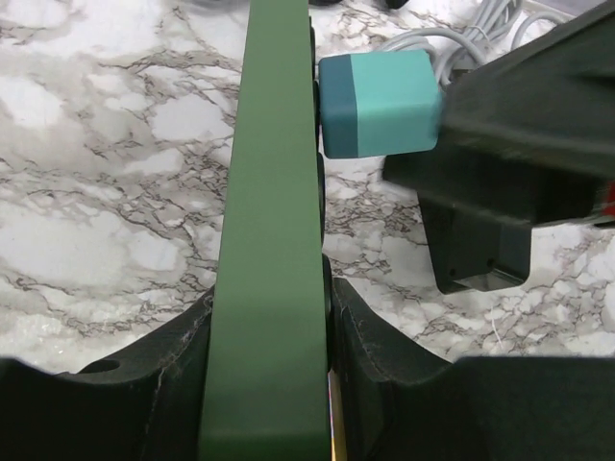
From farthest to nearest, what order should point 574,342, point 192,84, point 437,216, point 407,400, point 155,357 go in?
point 574,342 → point 437,216 → point 192,84 → point 155,357 → point 407,400

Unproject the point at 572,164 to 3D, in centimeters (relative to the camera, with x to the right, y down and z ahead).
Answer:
(7.2, -1.8, 11.4)

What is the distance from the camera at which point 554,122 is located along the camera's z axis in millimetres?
113

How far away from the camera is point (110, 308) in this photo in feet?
0.827

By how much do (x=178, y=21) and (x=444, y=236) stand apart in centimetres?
27.4

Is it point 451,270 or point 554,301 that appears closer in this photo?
point 451,270

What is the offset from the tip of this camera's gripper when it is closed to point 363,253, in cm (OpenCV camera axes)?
(5.3, -0.3, 18.3)

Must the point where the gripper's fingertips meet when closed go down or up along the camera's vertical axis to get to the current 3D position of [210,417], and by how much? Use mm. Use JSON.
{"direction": "down", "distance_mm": 19}

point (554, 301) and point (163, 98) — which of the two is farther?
point (554, 301)

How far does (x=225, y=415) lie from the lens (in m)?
0.089

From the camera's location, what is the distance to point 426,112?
15.2 cm

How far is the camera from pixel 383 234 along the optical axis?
1.129 ft

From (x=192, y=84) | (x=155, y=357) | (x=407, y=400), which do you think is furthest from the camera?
(x=192, y=84)

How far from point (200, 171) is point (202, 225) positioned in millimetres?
41

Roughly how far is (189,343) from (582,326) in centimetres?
43.7

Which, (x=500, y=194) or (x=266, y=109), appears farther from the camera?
(x=500, y=194)

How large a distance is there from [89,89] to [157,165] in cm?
7.0

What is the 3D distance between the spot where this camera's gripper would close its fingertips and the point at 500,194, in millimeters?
116

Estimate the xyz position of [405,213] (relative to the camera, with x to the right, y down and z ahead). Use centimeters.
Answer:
(8.3, -1.4, 35.8)

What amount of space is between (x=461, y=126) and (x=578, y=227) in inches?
16.16

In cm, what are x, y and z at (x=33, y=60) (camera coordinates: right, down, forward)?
(-18.5, -11.5, 27.7)

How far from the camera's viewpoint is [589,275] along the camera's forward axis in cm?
42.8

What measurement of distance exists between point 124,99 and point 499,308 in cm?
35.0

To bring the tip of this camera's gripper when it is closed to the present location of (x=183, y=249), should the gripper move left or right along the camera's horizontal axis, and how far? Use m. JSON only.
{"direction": "left", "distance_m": 0.075}

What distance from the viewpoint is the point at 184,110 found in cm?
30.8

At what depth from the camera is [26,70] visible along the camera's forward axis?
273mm

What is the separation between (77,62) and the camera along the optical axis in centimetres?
28.8
